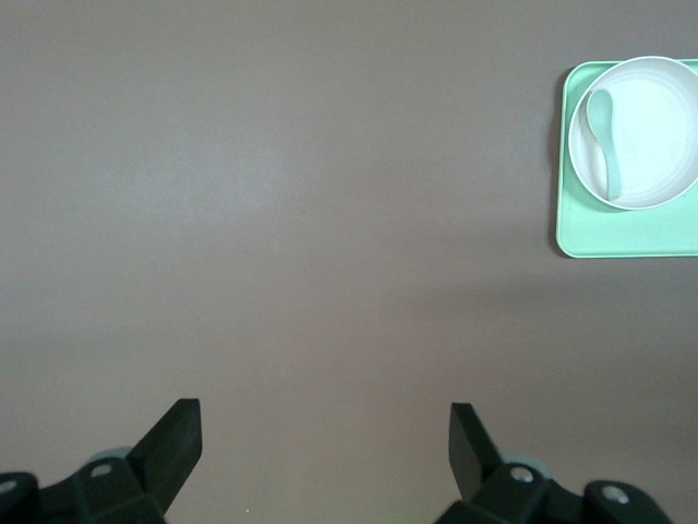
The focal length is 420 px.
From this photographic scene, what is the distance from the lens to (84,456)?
65.3 cm

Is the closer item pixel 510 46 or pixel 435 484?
pixel 510 46

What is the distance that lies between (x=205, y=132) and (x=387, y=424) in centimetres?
50.2

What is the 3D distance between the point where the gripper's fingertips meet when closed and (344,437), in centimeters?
52.1

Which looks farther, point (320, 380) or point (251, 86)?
point (320, 380)

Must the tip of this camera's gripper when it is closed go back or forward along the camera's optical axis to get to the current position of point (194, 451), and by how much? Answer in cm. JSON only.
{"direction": "back", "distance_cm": 1.9}

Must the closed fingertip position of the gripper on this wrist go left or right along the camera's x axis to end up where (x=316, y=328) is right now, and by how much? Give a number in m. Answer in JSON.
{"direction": "left", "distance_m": 0.042}

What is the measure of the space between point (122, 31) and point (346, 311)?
1.616 feet

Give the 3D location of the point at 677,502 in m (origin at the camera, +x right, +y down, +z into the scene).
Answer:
(0.508, 0.368, 0.657)

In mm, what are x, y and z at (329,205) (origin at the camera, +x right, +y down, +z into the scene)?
(-32, -86, 600)

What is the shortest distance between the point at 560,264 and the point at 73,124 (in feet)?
2.356

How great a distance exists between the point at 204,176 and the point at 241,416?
1.184 ft

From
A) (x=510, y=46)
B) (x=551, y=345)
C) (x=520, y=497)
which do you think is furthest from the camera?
(x=551, y=345)

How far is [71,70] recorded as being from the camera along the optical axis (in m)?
0.575

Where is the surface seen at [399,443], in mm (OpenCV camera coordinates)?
(73, 272, 647)

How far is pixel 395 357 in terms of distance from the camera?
2.064 feet

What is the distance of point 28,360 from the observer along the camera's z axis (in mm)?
631

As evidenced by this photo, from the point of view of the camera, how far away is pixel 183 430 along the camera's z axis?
136 millimetres

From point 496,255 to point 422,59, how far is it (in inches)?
11.47

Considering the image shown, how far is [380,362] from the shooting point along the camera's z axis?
2.068 feet

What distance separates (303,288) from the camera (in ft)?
2.020

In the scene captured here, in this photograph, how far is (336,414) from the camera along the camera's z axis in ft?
2.104

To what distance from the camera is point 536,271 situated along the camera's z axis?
2.006 feet

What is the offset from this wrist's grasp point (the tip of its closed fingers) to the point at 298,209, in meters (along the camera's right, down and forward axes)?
(-0.066, -0.144, 0.436)

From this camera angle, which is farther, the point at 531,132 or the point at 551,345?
the point at 551,345

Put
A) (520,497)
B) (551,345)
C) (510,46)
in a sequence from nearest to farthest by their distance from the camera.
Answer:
1. (520,497)
2. (510,46)
3. (551,345)

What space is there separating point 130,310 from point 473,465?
619 mm
